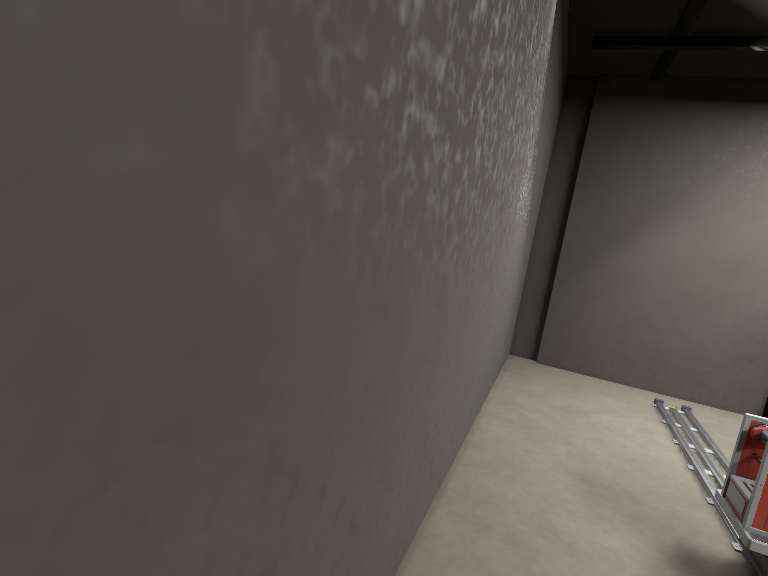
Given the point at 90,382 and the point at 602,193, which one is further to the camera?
the point at 602,193

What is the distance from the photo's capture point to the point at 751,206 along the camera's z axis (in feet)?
13.215

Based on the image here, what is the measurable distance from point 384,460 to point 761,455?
1820mm

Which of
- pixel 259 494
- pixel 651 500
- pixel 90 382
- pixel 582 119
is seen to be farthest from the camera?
pixel 582 119

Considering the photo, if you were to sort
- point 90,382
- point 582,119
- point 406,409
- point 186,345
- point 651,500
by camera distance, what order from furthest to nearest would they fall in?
point 582,119 → point 651,500 → point 406,409 → point 186,345 → point 90,382

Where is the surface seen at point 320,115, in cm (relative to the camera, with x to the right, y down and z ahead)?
(-8.3, -22.5, 58.2)

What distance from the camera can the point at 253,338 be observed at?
546 millimetres

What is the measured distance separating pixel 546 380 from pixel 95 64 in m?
4.455

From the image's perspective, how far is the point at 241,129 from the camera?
0.455 meters

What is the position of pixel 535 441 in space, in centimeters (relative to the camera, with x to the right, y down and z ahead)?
(99.0, 100.3, 291.3)

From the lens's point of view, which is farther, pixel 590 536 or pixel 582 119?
pixel 582 119

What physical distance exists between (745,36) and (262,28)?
4153 mm

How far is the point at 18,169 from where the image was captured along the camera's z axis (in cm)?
28.2

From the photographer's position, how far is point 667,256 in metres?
4.302

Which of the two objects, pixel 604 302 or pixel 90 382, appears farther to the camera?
pixel 604 302

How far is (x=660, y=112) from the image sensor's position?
13.870 ft

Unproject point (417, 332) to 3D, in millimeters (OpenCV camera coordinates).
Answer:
(93, 124, 1239)

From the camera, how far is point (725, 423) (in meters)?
3.861

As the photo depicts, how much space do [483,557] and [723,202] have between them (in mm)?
4034

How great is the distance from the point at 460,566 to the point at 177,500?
158.8 centimetres

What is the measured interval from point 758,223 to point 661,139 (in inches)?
44.59

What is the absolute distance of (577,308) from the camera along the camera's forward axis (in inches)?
182.66

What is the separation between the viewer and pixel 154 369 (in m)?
0.414
